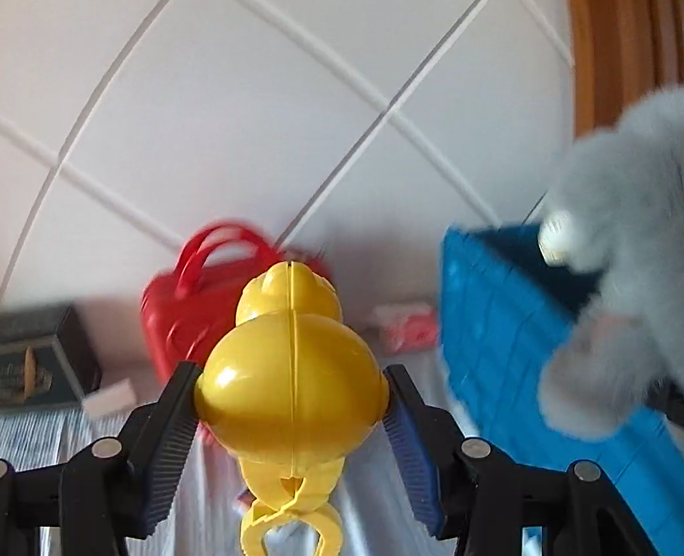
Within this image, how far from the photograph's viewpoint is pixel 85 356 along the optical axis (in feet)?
2.064

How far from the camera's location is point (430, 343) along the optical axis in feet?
2.436

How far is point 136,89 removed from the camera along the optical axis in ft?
1.736

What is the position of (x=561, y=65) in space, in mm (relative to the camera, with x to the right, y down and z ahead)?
(507, -456, 699)

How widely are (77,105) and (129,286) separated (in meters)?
0.344

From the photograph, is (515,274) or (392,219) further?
(392,219)

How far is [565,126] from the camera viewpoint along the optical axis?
763 mm

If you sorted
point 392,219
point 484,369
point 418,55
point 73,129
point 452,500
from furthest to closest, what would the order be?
point 392,219, point 418,55, point 73,129, point 484,369, point 452,500

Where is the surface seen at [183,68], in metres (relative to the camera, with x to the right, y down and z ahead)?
(-0.244, -0.336, 0.537)

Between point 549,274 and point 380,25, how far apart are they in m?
0.491

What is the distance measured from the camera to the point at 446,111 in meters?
0.684

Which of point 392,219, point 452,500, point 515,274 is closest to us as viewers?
point 452,500

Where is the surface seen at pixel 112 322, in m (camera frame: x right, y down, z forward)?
(-0.443, 0.091, 0.683)

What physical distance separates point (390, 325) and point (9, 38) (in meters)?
0.878

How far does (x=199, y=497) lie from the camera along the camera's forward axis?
0.471 metres

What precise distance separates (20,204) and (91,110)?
8.89 inches

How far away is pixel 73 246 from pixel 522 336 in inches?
27.94

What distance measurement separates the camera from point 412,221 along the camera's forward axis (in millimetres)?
760

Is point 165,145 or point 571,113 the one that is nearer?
point 165,145

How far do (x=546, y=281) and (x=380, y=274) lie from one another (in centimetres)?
33.2

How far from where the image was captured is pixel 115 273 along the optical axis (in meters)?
0.647

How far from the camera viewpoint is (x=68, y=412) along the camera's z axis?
1.935 feet

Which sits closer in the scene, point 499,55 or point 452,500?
point 452,500
